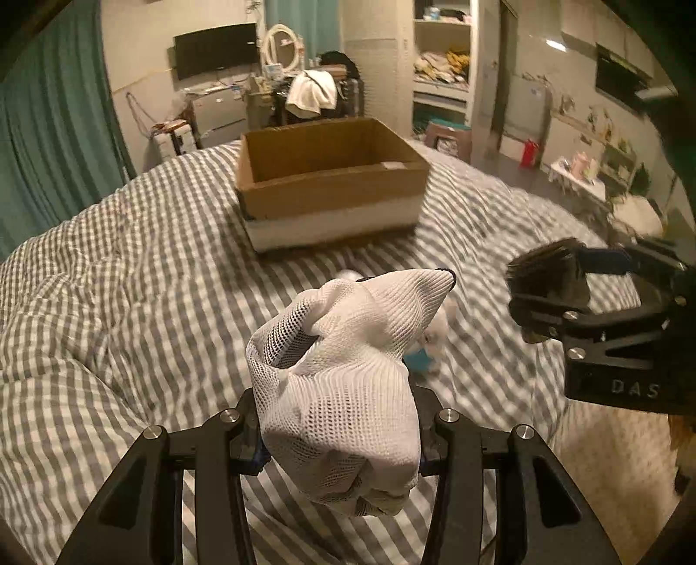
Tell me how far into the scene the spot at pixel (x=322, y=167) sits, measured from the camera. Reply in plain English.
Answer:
Depth: 16.6 in.
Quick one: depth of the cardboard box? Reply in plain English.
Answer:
10.1 in.
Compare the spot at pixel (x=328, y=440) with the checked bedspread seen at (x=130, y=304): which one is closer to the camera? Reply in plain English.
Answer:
That would be the spot at pixel (x=328, y=440).
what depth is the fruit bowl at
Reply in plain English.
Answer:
I can't answer that: there isn't a fruit bowl in the photo.
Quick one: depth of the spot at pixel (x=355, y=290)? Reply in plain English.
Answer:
It's about 3.8 in away.
